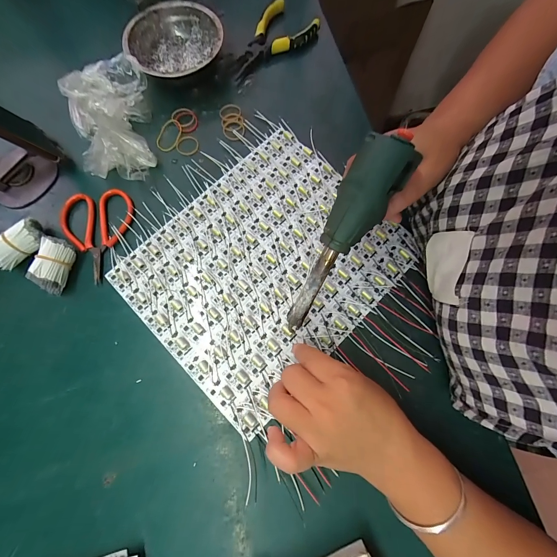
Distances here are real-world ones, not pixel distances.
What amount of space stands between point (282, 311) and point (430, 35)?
92.5 centimetres

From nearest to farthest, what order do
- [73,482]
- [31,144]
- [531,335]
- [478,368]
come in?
1. [531,335]
2. [478,368]
3. [73,482]
4. [31,144]

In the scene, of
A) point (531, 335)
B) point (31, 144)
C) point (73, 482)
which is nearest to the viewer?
point (531, 335)

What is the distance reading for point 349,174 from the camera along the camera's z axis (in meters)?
0.200

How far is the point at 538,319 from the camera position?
0.166 meters

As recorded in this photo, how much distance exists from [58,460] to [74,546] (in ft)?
0.245

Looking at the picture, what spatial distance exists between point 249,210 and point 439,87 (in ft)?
3.385

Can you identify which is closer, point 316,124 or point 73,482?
point 73,482

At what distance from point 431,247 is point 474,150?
0.081 meters

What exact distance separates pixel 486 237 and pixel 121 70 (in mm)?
435

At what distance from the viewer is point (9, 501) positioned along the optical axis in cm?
25.2

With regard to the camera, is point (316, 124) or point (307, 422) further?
point (316, 124)

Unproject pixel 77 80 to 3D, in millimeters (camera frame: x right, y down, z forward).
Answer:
(-246, -242, 324)

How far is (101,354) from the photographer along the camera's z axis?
11.30 inches

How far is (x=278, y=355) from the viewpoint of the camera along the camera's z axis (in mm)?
284

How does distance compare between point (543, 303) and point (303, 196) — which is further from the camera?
point (303, 196)

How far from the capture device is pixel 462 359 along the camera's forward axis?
0.207 m

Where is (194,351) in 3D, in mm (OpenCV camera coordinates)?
(-90, 78, 285)

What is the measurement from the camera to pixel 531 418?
0.173 m

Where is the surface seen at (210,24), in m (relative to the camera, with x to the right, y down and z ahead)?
(-0.089, -0.333, 0.348)

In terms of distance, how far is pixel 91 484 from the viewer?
25.6 centimetres

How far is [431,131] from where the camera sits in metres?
0.232

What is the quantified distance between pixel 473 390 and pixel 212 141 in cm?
38.1
